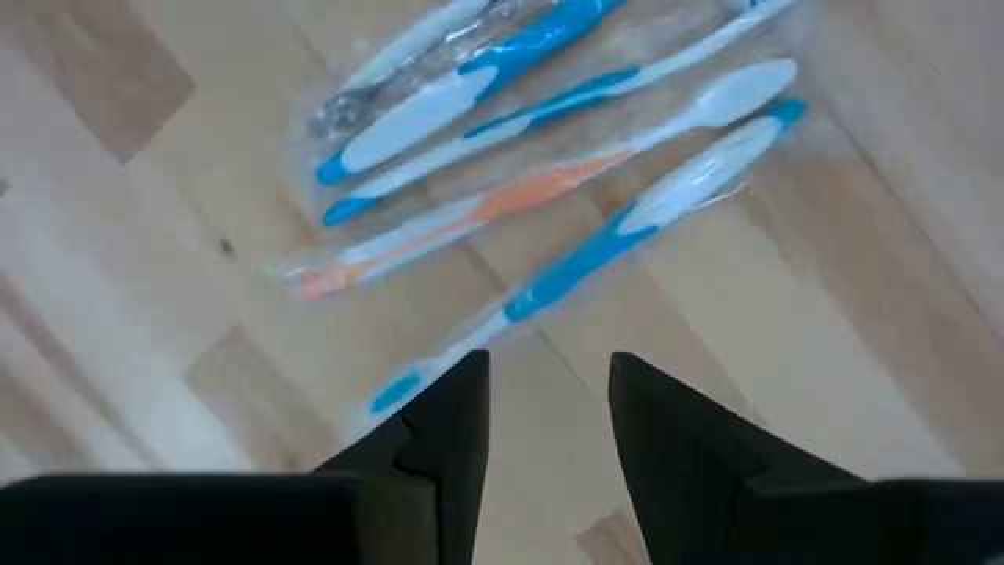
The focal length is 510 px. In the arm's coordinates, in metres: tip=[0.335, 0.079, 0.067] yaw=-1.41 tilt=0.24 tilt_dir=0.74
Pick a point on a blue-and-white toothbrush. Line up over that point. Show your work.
Blue-and-white toothbrush: at (611, 236)
Spot straight below the gripper: (560, 301)
Offset right in the picture ≈ 0.016 m
Offset up in the picture ≈ 0.024 m
Picture right, in the arm's axes = (cos(yaw), sin(yaw)) = (cos(-1.41), sin(-1.41)) = (0.160, -0.987)
Picture up, in the arm's axes = (-sin(yaw), cos(yaw)) = (0.987, 0.160)
Move = offset right * picture right + offset up * picture up = 0.016 * (0.160, -0.987) + 0.024 * (0.987, 0.160) = (0.026, -0.012) m
New position = tip + move = (0.335, 0.079) + (0.026, -0.012) = (0.361, 0.067) m
Length of the move = sqrt(0.026^2 + (-0.012)^2) = 0.029 m
Lined up before the move (within 0.02 m)? 0.029 >= 0.02, so no
